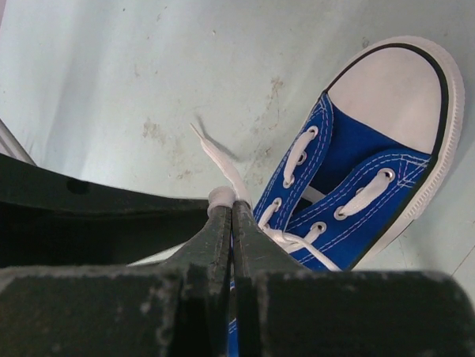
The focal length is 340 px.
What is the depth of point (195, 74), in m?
0.32
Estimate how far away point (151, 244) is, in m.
0.16
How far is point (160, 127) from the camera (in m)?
0.35
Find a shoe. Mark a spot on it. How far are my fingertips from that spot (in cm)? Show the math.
Where the fingertips would meet: pixel (231, 208), depth ≈ 14.9 cm
Shoe: pixel (363, 167), depth ≈ 19.4 cm
Ahead = object depth - fingertip depth = 19.4 - 14.9 = 4.5 cm
Right of the fingertips ≈ 7.6 cm
Down from the fingertips ≈ -1.8 cm
Total distance = √(ahead² + right² + down²) = √(4.5² + 7.6² + (-1.8)²) = 9.0 cm
